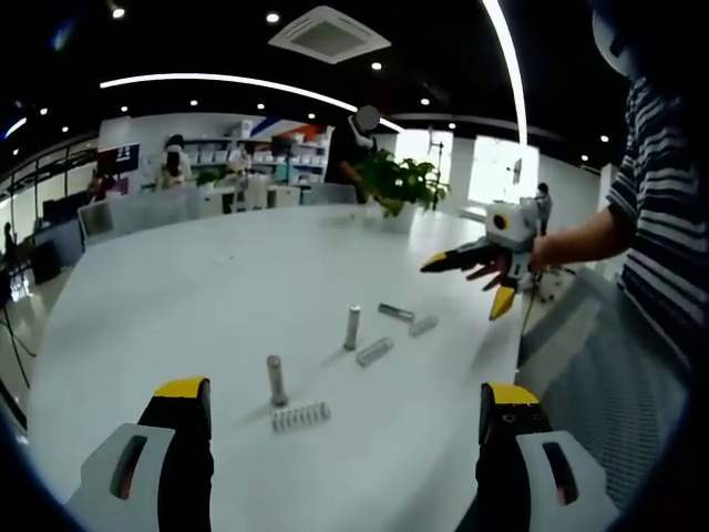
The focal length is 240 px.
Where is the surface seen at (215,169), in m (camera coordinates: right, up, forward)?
(-2.748, 2.151, 3.832)

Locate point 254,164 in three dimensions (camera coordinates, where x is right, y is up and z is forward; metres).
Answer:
(-1.833, 2.092, 3.824)

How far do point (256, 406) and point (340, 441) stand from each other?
8.4 centimetres

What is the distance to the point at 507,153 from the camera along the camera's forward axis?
3528mm

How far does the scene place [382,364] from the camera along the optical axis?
25.7cm

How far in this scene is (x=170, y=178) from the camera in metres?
1.675

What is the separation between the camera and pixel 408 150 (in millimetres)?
4917

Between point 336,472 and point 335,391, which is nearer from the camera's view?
point 336,472

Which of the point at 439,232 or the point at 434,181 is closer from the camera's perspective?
the point at 434,181

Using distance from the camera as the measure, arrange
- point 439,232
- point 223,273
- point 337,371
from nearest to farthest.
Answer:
point 337,371 → point 223,273 → point 439,232

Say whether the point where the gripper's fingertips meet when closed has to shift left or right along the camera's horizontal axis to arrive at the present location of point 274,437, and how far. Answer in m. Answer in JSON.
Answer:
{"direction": "left", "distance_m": 0.068}

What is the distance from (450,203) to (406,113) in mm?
2308

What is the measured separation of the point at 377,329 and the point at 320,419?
160mm

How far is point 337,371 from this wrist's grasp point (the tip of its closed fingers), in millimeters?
134

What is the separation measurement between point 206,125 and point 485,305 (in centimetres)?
539.9

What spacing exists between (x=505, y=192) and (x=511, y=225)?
4.722 metres

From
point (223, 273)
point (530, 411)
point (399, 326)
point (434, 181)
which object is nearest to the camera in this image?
point (530, 411)

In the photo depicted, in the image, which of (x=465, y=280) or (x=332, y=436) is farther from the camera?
(x=465, y=280)

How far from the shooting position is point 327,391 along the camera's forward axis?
213 millimetres

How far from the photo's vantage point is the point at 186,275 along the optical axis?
1.312 feet

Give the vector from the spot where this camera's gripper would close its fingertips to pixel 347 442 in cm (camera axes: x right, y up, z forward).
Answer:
(-0.7, -8.2, 4.6)

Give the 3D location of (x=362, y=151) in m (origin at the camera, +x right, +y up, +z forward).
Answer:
(0.078, 0.843, 1.440)

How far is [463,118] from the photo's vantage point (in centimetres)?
354.0

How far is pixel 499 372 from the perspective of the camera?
24.1 cm

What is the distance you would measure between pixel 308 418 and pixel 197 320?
0.712 ft

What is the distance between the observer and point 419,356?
27.1 centimetres

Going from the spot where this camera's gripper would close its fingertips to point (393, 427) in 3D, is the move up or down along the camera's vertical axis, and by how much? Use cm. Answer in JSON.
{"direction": "down", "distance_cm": 7.9}
